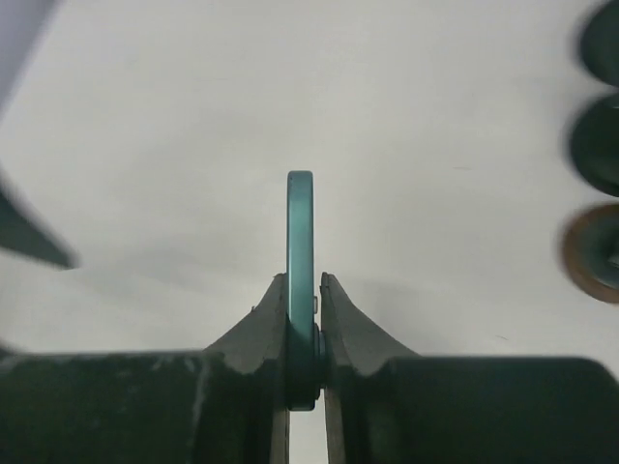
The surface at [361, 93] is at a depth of 0.466 m.
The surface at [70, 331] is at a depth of 0.498 m.
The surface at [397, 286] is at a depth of 0.383 m.
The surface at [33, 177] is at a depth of 0.618 m.
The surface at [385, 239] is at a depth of 0.402 m.
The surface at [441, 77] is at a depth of 0.438 m.
